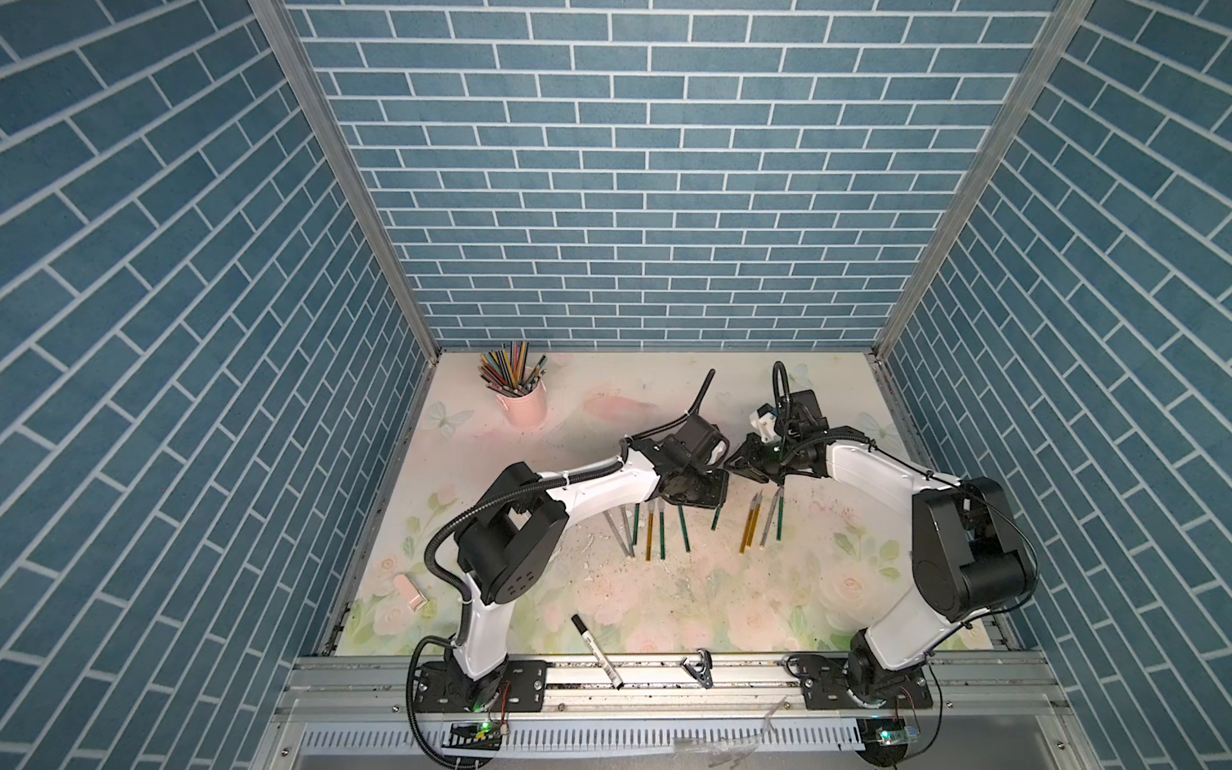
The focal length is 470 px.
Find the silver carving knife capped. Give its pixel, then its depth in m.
(770, 522), 0.933 m
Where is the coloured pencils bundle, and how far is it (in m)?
(504, 370), 1.003 m
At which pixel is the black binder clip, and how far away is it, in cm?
(701, 672), 76.0 cm
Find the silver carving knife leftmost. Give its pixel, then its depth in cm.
(622, 529), 92.4 cm
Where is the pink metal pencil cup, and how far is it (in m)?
(530, 411), 1.034 m
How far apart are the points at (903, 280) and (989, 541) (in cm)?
78.4
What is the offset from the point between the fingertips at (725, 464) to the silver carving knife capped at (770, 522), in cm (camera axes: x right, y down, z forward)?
8.9, 11.6, 0.1
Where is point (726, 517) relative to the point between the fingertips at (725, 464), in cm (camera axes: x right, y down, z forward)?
0.4, 10.9, 1.4
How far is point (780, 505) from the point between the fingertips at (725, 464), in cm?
14.9
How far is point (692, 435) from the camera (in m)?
0.719
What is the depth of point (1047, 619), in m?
0.777
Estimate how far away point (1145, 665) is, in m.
0.627
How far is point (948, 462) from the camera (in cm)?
102.6
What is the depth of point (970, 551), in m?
0.475
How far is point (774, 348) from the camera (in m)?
1.271
